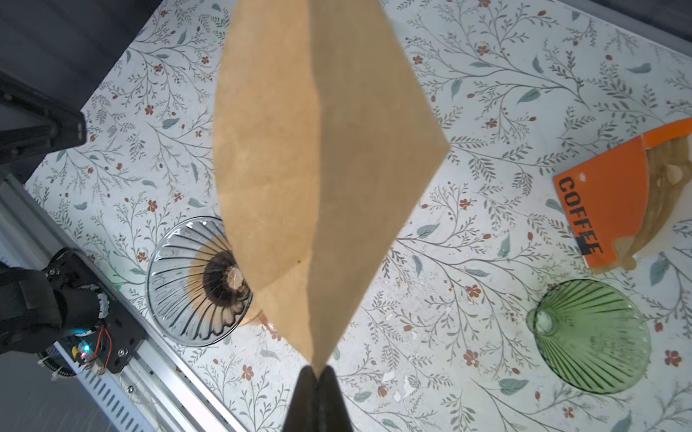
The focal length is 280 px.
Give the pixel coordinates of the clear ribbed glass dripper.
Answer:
[191, 280]

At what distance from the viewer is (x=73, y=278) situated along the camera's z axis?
0.41m

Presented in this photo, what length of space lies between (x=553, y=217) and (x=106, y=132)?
70.4cm

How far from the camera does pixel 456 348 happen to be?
14.41 inches

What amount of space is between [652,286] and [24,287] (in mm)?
732

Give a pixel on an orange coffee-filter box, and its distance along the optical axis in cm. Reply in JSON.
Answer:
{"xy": [603, 201], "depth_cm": 32.9}

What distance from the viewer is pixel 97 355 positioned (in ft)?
1.26

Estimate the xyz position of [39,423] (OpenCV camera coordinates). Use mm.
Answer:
(-463, 296, 381)

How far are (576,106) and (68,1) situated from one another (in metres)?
0.78

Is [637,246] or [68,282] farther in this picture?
[68,282]

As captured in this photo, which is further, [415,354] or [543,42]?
[543,42]

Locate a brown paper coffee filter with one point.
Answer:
(313, 149)

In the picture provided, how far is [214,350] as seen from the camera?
38.6cm

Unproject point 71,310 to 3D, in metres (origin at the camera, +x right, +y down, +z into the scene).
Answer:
(-0.374, 0.121, 0.349)

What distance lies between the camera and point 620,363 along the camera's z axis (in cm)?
28.7

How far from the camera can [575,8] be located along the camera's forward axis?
43.8 centimetres

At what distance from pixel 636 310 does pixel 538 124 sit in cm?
23.1

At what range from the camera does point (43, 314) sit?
29.8 centimetres

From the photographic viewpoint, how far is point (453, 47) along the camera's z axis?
0.44 meters

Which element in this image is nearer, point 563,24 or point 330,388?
point 330,388
